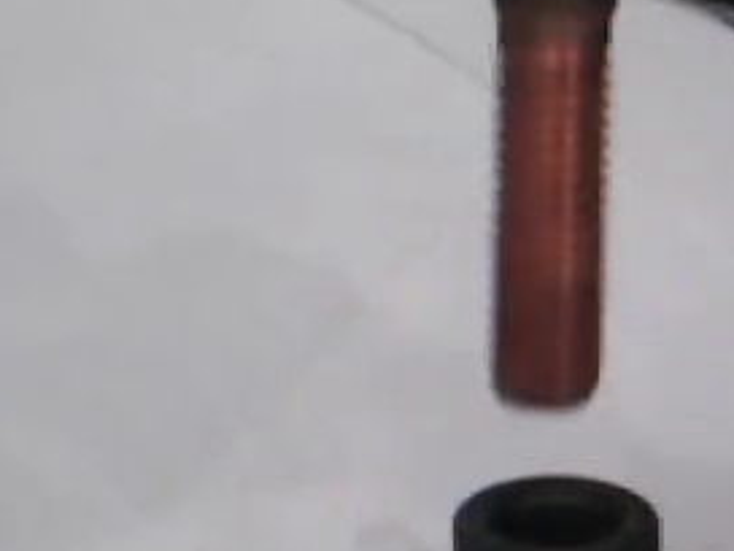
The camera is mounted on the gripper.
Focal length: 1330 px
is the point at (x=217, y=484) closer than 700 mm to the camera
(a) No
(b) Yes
b

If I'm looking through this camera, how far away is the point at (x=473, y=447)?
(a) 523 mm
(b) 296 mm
a

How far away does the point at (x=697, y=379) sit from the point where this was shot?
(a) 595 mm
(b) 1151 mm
a

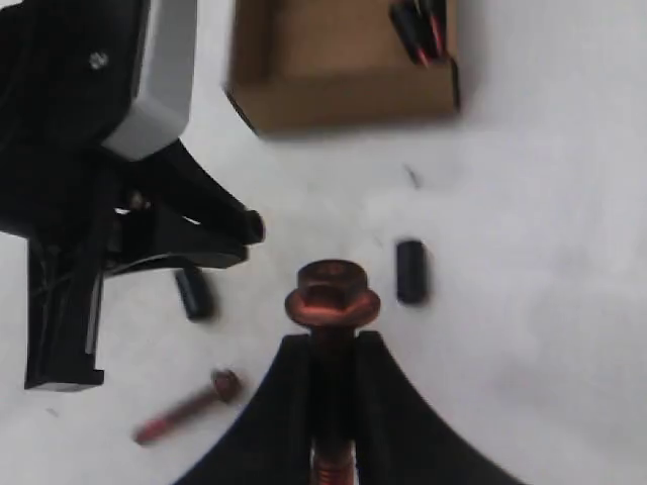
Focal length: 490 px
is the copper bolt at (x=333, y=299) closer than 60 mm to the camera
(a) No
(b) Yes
a

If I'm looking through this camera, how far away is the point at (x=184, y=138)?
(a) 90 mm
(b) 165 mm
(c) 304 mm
c

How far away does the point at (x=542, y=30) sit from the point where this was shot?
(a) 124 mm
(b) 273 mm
b

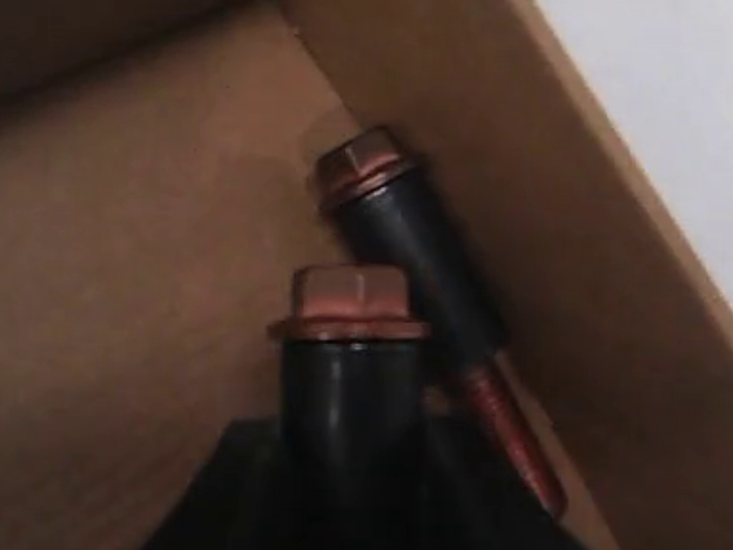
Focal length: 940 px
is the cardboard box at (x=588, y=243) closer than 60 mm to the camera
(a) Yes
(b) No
b

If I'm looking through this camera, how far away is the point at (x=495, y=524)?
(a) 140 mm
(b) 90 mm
b

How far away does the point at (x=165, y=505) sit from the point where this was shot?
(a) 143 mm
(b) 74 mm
a

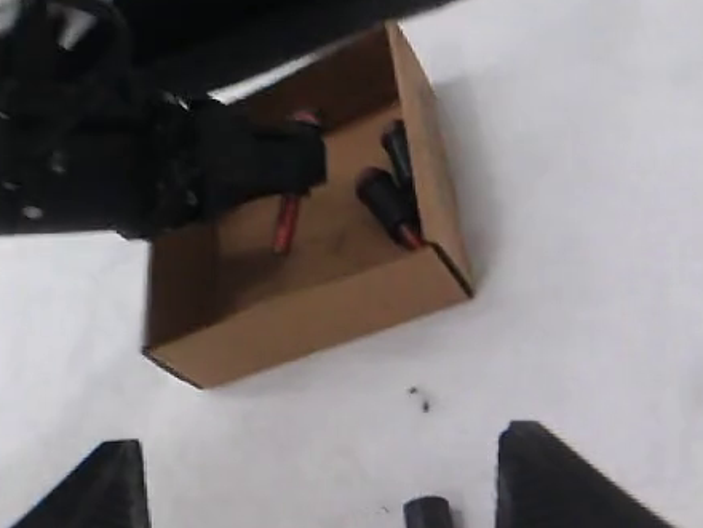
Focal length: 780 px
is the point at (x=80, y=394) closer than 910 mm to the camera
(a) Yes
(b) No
a

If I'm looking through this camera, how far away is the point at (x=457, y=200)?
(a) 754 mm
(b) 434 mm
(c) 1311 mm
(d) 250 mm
b

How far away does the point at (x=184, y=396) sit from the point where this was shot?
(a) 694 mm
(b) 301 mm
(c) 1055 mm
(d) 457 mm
d

